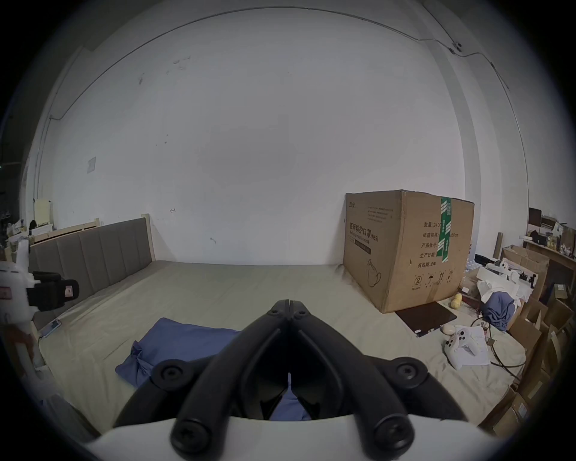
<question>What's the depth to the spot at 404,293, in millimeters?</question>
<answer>565mm.</answer>
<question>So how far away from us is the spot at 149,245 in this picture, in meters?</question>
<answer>1.087m.</answer>
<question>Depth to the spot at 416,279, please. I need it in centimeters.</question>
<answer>55.3cm.</answer>
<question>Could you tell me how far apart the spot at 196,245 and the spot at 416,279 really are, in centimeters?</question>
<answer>133.8cm.</answer>
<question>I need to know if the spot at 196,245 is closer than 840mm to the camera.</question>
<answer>No.</answer>
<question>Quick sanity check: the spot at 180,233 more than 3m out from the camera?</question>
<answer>No.</answer>
